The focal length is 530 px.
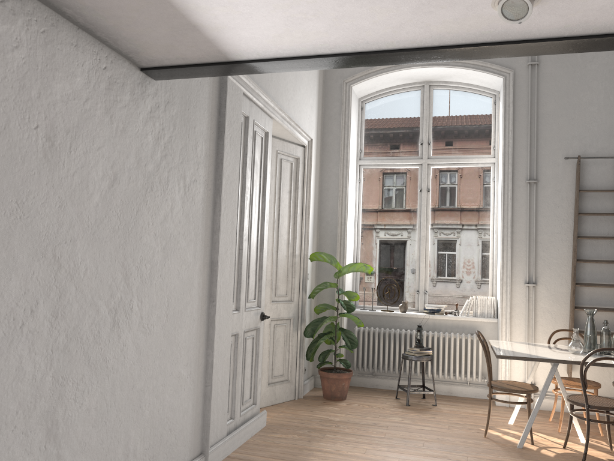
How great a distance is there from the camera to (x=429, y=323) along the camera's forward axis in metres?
6.47

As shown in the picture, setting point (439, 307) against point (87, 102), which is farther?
point (439, 307)

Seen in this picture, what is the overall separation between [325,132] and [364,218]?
1226 mm

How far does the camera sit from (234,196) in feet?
13.4

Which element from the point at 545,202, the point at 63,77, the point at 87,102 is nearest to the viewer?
the point at 63,77

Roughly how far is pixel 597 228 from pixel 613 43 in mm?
4036

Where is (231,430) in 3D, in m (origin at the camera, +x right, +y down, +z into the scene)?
(-0.59, 1.54, 4.19)

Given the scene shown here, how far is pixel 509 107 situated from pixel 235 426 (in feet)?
15.0

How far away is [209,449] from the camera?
373 centimetres

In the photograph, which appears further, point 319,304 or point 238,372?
point 319,304

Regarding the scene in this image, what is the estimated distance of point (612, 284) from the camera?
5.73 meters

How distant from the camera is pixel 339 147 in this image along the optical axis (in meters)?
6.65

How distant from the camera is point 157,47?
256 cm

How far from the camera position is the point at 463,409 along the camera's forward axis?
5.68 metres

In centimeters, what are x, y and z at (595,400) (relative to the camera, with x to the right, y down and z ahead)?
(238, 136, 438)

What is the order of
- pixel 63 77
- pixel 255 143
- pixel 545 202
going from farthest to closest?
pixel 545 202 → pixel 255 143 → pixel 63 77

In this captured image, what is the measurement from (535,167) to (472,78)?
1400mm

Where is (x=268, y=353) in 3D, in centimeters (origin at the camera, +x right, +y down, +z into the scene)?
(-39, 122, 551)

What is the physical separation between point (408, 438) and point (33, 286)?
11.6 ft

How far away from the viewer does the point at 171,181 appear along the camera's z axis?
3197 millimetres

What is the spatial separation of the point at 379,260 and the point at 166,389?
419cm

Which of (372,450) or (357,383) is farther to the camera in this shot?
(357,383)

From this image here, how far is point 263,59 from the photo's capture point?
2.66 metres
